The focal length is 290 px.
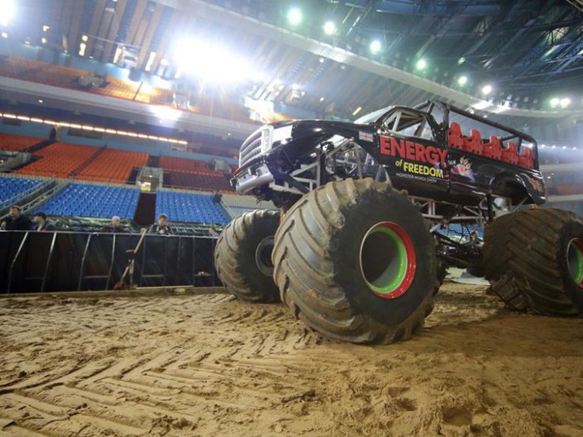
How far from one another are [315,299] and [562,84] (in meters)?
36.9

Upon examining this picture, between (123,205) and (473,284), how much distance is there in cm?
1566

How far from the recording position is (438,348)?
7.31ft

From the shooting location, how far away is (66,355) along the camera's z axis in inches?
82.4

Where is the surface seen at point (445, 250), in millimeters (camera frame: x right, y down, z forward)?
(2300, 477, 4361)

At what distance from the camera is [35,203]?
45.4ft

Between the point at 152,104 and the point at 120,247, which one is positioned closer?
the point at 120,247

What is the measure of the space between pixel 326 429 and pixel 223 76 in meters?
27.2

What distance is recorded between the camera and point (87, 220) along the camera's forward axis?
1218 cm

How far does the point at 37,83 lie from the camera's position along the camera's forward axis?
2013cm

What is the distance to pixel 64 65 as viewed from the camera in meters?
23.9

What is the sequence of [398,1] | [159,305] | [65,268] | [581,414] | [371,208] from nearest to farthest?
[581,414] → [371,208] → [159,305] → [65,268] → [398,1]

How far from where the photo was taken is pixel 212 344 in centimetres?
236

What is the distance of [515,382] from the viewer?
1653mm

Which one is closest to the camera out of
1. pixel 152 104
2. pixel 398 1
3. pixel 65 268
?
pixel 65 268

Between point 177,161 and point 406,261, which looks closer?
point 406,261

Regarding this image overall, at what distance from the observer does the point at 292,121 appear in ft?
10.3

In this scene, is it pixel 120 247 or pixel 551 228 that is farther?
pixel 120 247

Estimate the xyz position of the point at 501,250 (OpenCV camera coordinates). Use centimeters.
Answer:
(244, 37, 339)

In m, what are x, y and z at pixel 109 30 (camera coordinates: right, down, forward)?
(-12.65, -13.12, 20.67)

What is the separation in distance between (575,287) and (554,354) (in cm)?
178

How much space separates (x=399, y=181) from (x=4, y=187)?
19012mm

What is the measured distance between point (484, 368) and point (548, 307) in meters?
2.30
